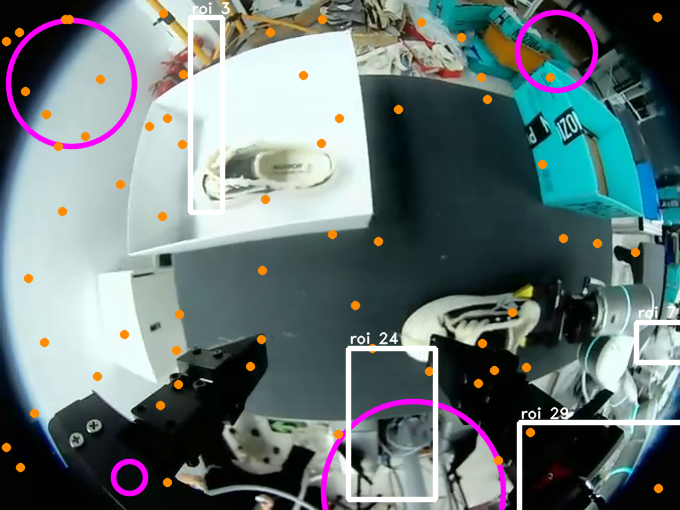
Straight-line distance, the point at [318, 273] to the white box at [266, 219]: 126 mm.
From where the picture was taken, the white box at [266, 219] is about 355 mm away.
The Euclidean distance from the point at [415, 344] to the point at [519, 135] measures 475 mm.
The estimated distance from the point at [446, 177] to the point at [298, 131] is 269 mm.
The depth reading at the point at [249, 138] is 348 mm.
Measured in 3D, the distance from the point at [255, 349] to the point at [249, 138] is 397 mm.
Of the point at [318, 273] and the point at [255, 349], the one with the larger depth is the point at [318, 273].
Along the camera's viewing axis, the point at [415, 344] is 312 mm out.
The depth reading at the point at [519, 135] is 315 mm.
